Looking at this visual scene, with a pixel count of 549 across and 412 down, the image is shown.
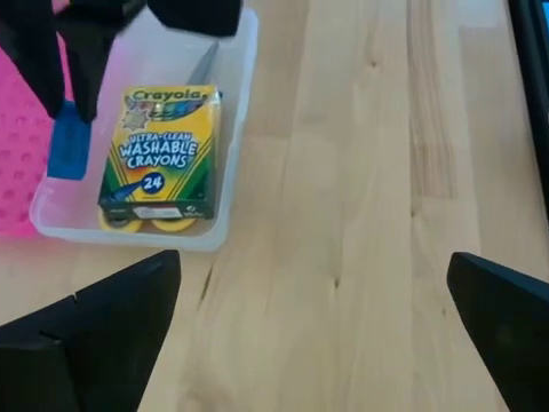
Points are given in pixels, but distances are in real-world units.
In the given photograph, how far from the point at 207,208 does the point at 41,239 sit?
13.7 cm

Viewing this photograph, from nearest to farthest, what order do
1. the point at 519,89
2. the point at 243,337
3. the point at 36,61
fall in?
the point at 36,61, the point at 243,337, the point at 519,89

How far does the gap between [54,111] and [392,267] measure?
234 millimetres

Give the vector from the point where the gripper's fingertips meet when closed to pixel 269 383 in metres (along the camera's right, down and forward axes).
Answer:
(-0.015, 0.088, 0.115)

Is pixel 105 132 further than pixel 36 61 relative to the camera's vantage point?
Yes

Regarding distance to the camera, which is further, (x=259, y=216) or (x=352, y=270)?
(x=259, y=216)

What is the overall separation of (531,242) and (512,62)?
17.0 centimetres

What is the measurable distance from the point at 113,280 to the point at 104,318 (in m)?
0.01

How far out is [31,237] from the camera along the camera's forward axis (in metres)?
0.28

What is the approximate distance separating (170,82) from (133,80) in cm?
3.6

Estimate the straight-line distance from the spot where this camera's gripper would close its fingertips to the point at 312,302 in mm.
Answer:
141

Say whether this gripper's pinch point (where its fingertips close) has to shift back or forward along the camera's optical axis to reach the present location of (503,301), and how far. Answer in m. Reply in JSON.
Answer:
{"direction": "back", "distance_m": 0.026}

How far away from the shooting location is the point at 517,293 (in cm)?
7.9

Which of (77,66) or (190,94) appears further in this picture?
(190,94)

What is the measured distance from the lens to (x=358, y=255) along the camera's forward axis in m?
0.25

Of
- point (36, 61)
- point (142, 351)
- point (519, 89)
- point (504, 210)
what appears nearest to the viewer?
point (142, 351)

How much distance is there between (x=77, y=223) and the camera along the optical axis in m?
0.27

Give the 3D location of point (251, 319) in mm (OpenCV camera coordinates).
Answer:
(-15, 74, 241)

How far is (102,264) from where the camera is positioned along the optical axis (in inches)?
10.43

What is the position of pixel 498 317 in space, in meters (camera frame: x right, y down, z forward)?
(0.052, 0.026, 0.085)

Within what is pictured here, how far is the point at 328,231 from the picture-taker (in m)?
0.26

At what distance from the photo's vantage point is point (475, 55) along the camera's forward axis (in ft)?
1.07

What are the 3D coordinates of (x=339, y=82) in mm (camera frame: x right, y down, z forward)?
(56, -107, 322)

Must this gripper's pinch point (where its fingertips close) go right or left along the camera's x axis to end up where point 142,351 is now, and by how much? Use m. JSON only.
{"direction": "left", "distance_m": 0.043}

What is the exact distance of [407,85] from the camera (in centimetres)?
31.7

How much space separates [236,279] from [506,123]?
0.25 metres

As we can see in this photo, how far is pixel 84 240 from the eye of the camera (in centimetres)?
25.5
